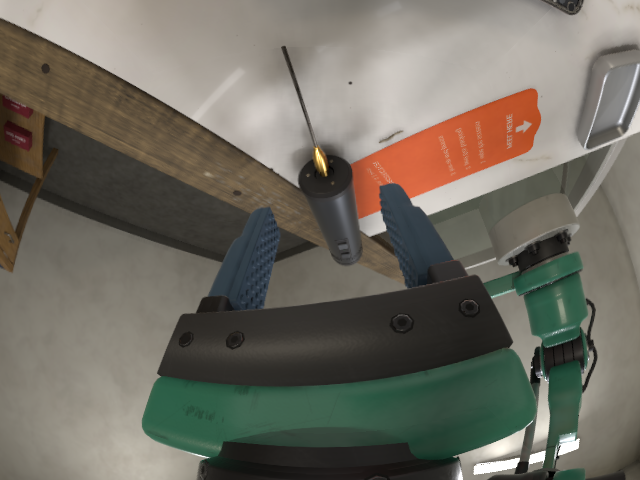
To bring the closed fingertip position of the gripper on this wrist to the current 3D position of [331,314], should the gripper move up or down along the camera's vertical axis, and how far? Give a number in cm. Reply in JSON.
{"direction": "down", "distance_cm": 3.0}

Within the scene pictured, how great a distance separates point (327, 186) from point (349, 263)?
0.378 ft

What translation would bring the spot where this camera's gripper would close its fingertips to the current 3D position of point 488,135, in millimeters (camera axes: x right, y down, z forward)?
(106, -54, 4)

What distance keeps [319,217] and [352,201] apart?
0.90 inches

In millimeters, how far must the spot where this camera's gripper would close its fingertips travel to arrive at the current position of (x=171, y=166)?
101

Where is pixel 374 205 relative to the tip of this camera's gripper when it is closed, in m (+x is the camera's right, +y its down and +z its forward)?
(0.041, -0.014, 0.076)

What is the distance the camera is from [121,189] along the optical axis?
47.23 inches

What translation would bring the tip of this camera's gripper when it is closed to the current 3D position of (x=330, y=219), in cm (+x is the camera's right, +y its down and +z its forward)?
(0.3, 0.2, 2.9)

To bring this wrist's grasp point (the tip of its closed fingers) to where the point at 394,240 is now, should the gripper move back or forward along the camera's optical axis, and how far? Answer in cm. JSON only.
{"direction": "back", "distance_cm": 2.5}

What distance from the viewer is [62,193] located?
104.8 centimetres

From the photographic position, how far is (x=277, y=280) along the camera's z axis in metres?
2.302

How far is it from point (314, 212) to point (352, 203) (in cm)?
2.4

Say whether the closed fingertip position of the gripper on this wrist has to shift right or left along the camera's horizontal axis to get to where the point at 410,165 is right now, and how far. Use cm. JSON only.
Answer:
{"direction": "right", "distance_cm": 5.7}

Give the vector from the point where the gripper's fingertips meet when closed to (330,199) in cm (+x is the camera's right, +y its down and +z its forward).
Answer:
(0.2, -0.7, 0.8)

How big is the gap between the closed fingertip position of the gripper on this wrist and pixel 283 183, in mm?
54

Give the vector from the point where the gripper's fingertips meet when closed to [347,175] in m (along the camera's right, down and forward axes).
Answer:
(0.011, -0.020, 0.007)

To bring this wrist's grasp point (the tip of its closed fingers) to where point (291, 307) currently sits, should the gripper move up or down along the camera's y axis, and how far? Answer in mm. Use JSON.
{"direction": "down", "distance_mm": 29}

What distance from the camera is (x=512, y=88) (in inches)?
3.50

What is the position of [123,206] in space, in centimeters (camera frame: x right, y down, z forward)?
(-140.2, -23.9, 135.7)

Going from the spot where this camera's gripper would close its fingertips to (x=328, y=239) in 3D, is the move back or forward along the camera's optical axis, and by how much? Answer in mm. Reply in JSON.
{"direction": "forward", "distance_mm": 63}
